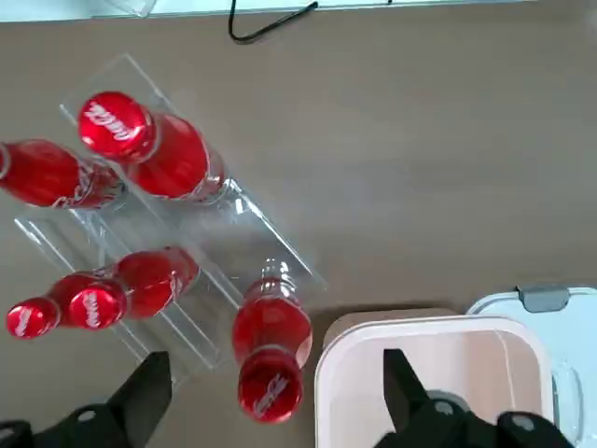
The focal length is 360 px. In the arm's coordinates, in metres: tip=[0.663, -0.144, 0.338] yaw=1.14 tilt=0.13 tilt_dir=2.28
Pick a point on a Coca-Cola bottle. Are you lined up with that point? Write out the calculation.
Coca-Cola bottle: pixel (270, 347)
Going straight down, the gripper lands at: (280, 329)
Offset right in the image ≈ -0.004 m
Offset up in the image ≈ -0.003 m
Image right, in the arm's axes = (cos(yaw), sin(yaw)) = (cos(1.14), sin(1.14)) = (0.418, 0.909)
Image up, in the arm's axes = (-sin(yaw), cos(yaw)) = (-0.909, 0.418)
Move = offset right · image right + offset up · image up = -0.004 · (0.418, 0.909) + (-0.003) · (-0.909, 0.418) = (0.001, -0.005) m
New position = tip + move = (0.663, -0.144) + (0.001, -0.005) = (0.664, -0.149) m
Length of the move = √(0.001² + (-0.005)²) = 0.005 m
Lined up (within 0.02 m)? 0.005 < 0.02, so yes
